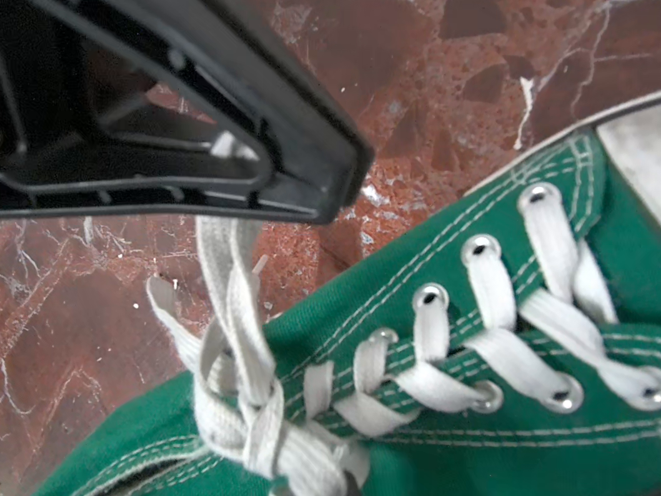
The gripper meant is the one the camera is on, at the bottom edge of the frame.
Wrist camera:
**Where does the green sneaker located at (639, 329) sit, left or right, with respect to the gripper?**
Right, as far as I can tell.

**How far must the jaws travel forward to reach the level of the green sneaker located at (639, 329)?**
Roughly 1 cm ahead of the tips.

